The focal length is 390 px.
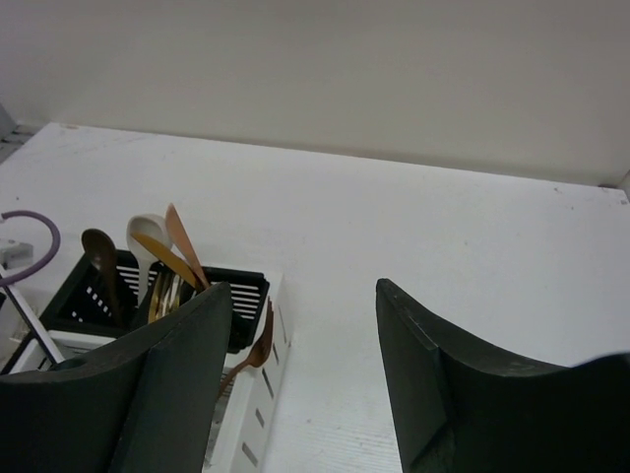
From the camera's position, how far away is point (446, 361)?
7.2cm

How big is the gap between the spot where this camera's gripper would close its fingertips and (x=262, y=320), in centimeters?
20.9

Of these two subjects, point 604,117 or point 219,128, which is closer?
point 604,117

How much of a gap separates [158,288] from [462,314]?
36.0cm

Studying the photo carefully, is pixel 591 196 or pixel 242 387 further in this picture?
pixel 591 196

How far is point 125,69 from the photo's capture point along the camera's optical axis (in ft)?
2.176

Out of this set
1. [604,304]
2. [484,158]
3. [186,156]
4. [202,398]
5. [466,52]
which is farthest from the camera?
[186,156]

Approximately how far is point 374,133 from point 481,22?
0.737ft

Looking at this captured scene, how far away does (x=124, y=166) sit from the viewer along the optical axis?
696 millimetres

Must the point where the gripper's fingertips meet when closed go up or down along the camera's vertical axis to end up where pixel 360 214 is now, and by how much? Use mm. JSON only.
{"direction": "up", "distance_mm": 58}

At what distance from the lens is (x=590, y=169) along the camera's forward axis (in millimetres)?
637

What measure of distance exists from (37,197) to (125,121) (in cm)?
21.4

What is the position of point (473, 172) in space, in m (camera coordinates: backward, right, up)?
(-0.668, 0.271, 0.114)

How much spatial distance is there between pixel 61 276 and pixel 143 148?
293mm

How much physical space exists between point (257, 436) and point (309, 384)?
109 mm

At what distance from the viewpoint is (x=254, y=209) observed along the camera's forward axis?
2.036 ft

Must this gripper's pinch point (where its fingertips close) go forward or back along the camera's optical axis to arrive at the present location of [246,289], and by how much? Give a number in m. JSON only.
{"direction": "forward", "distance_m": 0.244}

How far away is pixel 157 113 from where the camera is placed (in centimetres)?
72.2

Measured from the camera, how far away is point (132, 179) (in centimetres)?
67.2

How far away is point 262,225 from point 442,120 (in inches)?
13.09

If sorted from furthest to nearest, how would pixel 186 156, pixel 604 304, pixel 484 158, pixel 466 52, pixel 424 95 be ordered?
pixel 186 156
pixel 484 158
pixel 424 95
pixel 466 52
pixel 604 304

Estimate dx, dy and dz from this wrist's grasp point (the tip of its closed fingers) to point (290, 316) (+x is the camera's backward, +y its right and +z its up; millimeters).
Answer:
(-312, -26, -72)

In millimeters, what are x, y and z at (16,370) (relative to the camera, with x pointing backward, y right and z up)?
(-321, -251, -109)

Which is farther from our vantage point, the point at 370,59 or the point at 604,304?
the point at 370,59

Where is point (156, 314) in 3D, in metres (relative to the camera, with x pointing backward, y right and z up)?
(-0.353, -0.146, -0.069)

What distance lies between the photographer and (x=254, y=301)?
404 mm

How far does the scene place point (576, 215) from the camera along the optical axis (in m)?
0.601
